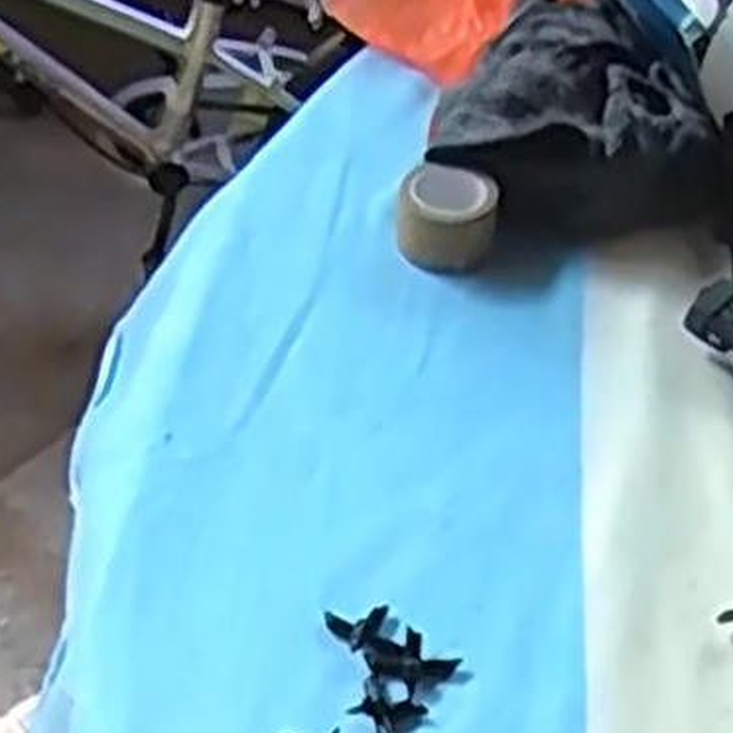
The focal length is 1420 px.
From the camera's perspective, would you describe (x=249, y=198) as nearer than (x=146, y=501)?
No

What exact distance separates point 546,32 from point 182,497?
0.251 metres

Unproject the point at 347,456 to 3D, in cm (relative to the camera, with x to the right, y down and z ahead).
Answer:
(-0.6, 3.0, 47.8)

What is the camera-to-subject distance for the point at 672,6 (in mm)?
525

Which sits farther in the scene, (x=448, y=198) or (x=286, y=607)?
(x=448, y=198)

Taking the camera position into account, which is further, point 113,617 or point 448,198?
point 448,198

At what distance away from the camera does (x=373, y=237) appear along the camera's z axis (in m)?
0.567

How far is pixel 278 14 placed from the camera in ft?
5.291

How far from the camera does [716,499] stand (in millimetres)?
461

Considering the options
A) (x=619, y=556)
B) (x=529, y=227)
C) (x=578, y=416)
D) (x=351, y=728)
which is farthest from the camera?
(x=529, y=227)

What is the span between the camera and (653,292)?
54.0cm

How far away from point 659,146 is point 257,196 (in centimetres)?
16.1

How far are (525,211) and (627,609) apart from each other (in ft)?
0.582

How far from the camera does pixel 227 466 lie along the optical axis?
0.477m

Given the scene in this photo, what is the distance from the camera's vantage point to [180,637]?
42.6 centimetres

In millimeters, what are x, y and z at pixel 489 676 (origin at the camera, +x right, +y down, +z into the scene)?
(36, 92, 412)

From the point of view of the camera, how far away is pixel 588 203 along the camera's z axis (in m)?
0.541

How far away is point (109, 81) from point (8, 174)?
19.01 inches

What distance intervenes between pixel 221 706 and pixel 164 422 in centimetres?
11.6

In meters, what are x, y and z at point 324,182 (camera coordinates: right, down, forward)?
(-0.017, -0.074, 0.592)

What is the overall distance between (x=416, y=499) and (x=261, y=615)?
0.067 metres

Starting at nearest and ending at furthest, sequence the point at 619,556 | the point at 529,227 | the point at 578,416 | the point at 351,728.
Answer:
1. the point at 351,728
2. the point at 619,556
3. the point at 578,416
4. the point at 529,227

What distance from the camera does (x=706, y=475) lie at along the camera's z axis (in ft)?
1.539
